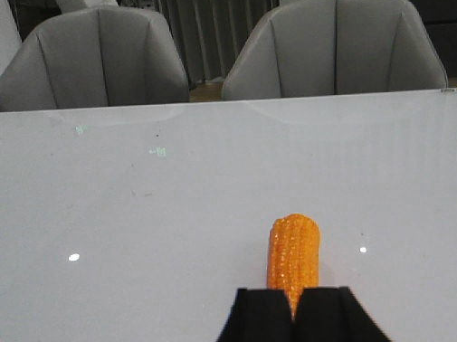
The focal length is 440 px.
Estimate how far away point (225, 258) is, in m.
0.434
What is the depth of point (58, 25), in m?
1.167
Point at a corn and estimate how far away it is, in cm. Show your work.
Location: (294, 249)
Edge pixels: (268, 264), (319, 266)
Apparent size = sqrt((319 - 268)^2 + (266 - 264)^2) = 51 px
True size ≈ 4.2 cm
Depth = focal length * true size / apparent size = 440 * 4.2 / 51 = 36.2 cm
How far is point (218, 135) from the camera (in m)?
0.756
